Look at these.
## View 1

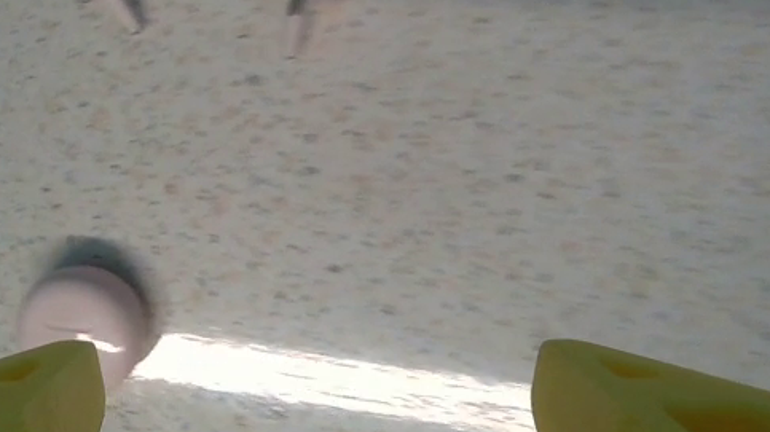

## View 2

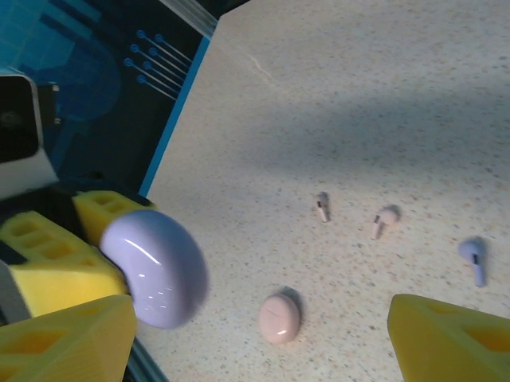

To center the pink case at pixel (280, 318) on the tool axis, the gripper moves 0.022m to the right and 0.180m down.
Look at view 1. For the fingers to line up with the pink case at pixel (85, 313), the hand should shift 0.082m to the left.
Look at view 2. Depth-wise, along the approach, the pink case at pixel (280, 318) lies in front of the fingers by 0.159m.
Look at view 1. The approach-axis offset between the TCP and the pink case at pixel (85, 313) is 0.105m.
